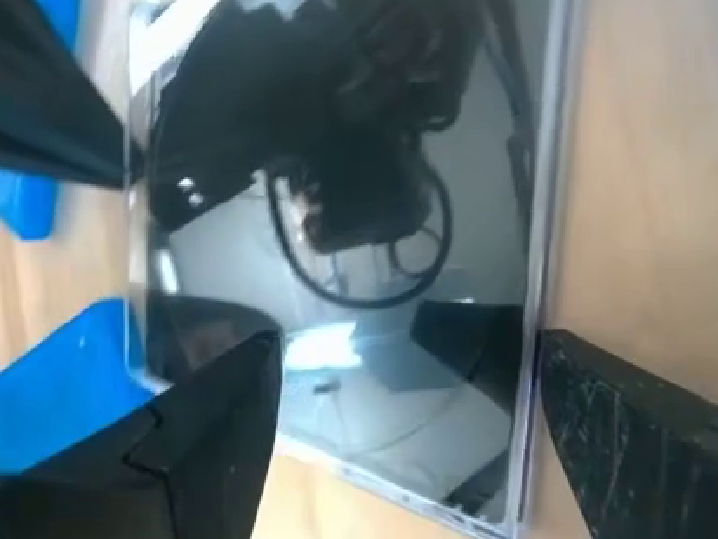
the point at <590, 338> depth: 108 millimetres
camera depth of the point at <595, 270>: 107 millimetres
farther from viewpoint the point at <138, 126> vs the point at <675, 131>: the point at <138, 126>
farther from viewpoint the point at <541, 409> vs the point at <91, 0>: the point at <91, 0>
the point at <600, 426> distance from viewpoint: 85 millimetres
the point at <541, 409>–the point at <138, 126> distance: 158 millimetres
straight-line distance the point at <91, 0> to the point at <675, 131>: 205 millimetres
distance from the point at <600, 426> to the point at <595, 270>: 34 millimetres
